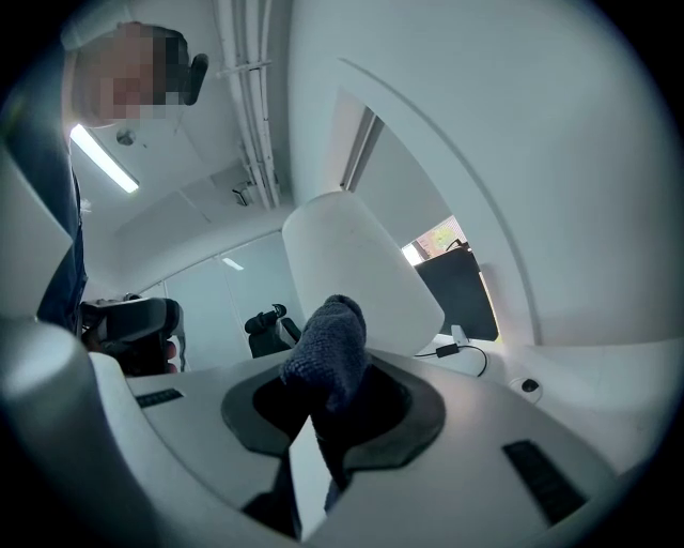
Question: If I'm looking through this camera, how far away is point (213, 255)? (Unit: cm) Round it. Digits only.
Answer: 235

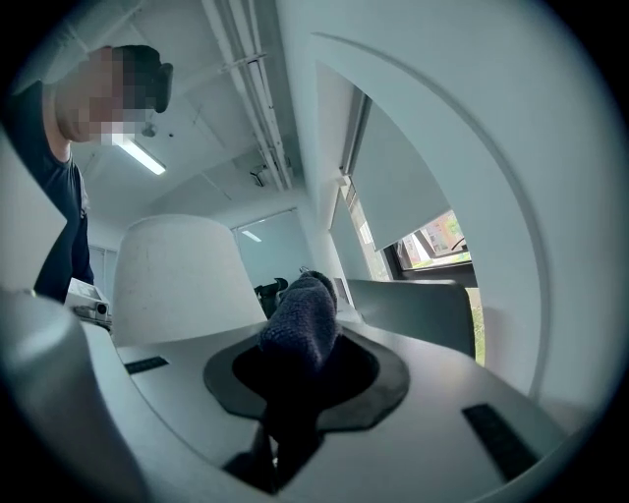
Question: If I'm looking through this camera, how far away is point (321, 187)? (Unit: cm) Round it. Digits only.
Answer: 125

